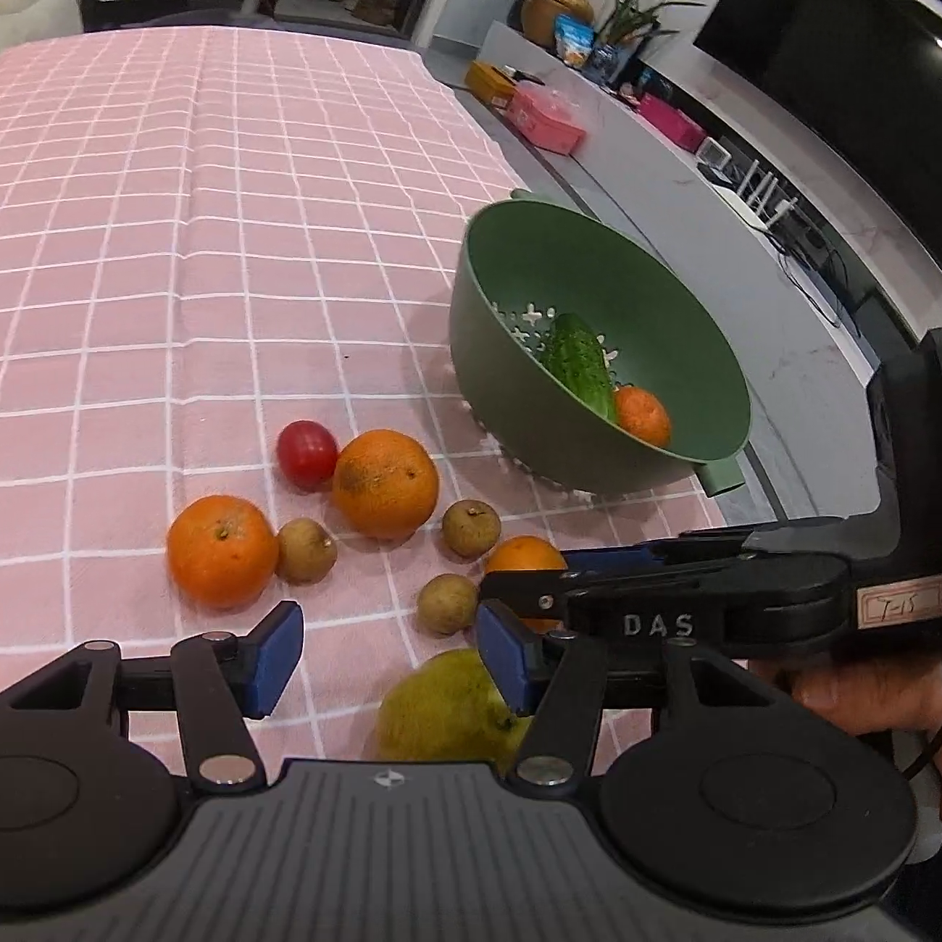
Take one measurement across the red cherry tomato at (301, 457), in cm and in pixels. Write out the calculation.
Physical span: about 2.7 cm
Edge pixels: (285, 475), (328, 431)
Apparent span = sqrt((328 - 285)^2 + (475 - 431)^2) = 62 px
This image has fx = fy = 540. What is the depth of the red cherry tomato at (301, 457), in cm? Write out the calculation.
Distance = focal length * physical span / apparent span = 540 * 2.7 / 62 = 23.5 cm
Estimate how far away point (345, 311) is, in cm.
31.5
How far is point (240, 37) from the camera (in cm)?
56.6
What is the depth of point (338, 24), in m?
2.064
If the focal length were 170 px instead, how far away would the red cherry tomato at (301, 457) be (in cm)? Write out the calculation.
Distance = focal length * physical span / apparent span = 170 * 2.7 / 62 = 7.4 cm
